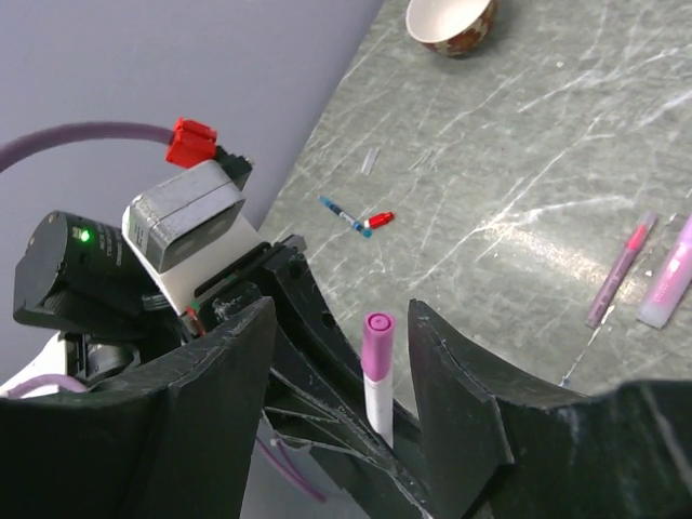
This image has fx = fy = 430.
**If the red cap located at (378, 220) is ranked as more distant from the camera than the paler pink pen located at (673, 269), is that ranking wrong or correct?**
correct

**Suppose the paler pink pen located at (673, 269) gets packed so it sits right over the red cap located at (378, 220). In the photo, does the paler pink pen located at (673, 269) move right or left?**
left

**If the two objects were slid sideways until they lined up along the camera's line of sight, which would block the other from view, the red cap located at (378, 220) or the paler pink pen located at (673, 269)?**
the paler pink pen

**In the camera image, the red cap located at (378, 220) is absent from which side of the slim pink pen located at (616, 271): right or left?**
right

